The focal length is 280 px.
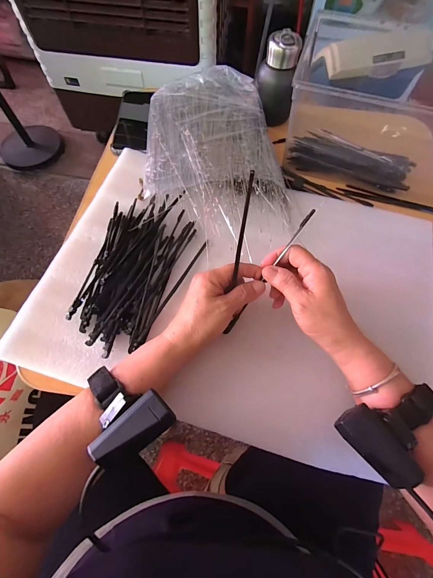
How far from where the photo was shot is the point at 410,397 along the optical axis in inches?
10.66

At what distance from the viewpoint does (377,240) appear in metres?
0.427

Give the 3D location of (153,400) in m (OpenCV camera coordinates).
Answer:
(-0.056, 0.100, 0.255)

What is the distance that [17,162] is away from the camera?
1.415 meters

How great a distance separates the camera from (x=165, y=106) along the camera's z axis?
18.66 inches

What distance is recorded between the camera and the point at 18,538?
22.2 cm

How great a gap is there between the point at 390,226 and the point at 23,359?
0.539 metres

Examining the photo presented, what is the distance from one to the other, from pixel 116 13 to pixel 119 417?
4.055ft

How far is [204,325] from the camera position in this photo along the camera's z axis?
298 mm

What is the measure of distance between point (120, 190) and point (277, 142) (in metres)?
0.286

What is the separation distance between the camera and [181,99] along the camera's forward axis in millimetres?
481

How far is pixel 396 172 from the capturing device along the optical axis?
444 millimetres

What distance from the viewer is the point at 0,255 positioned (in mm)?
1205

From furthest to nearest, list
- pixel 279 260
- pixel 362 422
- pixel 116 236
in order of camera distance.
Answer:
1. pixel 116 236
2. pixel 279 260
3. pixel 362 422

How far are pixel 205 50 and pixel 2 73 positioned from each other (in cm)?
131.7

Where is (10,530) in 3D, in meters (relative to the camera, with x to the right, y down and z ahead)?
(-0.162, 0.189, 0.222)

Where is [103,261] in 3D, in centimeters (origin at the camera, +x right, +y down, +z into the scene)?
(-15.4, -3.8, 38.5)

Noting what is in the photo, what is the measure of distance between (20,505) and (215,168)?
17.14 inches

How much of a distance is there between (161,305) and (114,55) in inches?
44.58

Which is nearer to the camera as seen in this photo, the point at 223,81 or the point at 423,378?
the point at 423,378

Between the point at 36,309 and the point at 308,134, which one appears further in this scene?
the point at 308,134

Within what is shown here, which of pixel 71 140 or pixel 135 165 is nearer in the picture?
pixel 135 165

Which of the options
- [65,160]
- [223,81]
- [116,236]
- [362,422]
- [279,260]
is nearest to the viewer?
[362,422]
